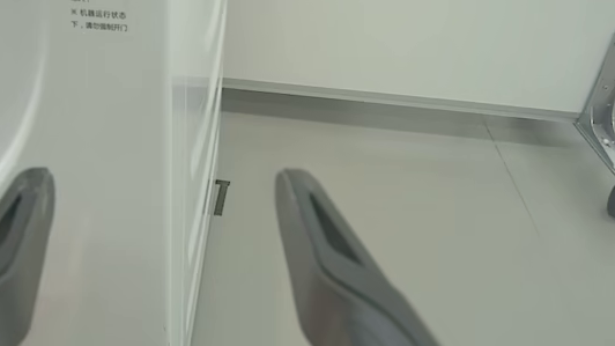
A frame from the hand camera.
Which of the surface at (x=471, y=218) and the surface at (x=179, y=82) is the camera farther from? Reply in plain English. Of the surface at (x=471, y=218) and the surface at (x=179, y=82), the one farther from the camera is the surface at (x=471, y=218).
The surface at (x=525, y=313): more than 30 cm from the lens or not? Yes
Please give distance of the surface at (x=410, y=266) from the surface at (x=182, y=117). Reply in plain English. distance from the surface at (x=410, y=266) to the surface at (x=182, y=117) is roughly 50.5 cm
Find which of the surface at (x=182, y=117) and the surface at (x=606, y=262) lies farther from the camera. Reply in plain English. Between the surface at (x=182, y=117) and the surface at (x=606, y=262), the one lying at greater depth is the surface at (x=606, y=262).
